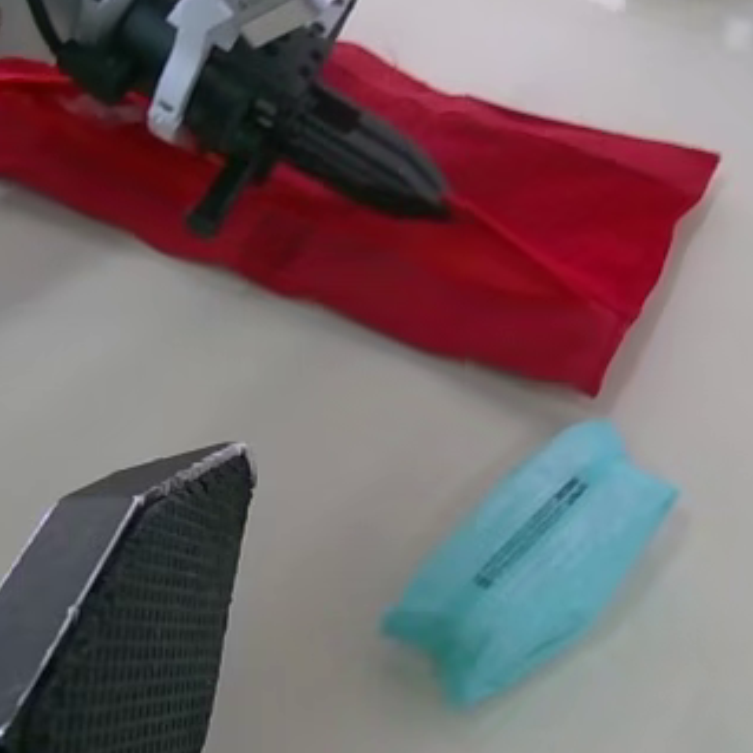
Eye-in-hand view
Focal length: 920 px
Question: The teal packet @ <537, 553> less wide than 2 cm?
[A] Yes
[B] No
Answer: B

